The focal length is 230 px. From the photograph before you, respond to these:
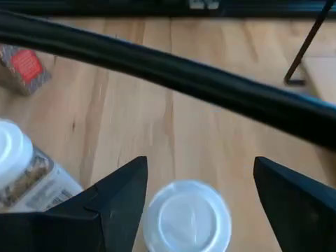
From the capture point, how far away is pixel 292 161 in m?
0.247

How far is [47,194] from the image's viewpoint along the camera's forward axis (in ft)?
0.571

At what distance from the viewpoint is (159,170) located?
24.3cm

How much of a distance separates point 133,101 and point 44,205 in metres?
0.157

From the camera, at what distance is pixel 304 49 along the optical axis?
27.0 centimetres

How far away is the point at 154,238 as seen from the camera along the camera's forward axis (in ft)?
0.359

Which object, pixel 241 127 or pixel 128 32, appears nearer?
pixel 241 127

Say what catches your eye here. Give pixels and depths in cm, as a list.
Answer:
- white-lidded jar [188,213]: 11.6 cm

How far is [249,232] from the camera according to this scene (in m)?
0.208

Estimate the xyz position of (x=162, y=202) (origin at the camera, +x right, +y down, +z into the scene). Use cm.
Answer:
(-0.3, 4.1, 12.0)

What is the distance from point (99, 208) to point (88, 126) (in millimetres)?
228

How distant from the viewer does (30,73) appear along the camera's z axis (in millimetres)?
283

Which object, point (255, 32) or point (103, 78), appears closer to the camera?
point (103, 78)

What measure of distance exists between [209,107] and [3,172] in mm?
219

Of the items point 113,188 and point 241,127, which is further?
point 241,127

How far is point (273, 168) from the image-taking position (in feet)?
0.284

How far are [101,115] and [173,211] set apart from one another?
0.637ft

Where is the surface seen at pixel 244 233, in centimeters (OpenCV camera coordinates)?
(7.2, 10.1, 20.8)
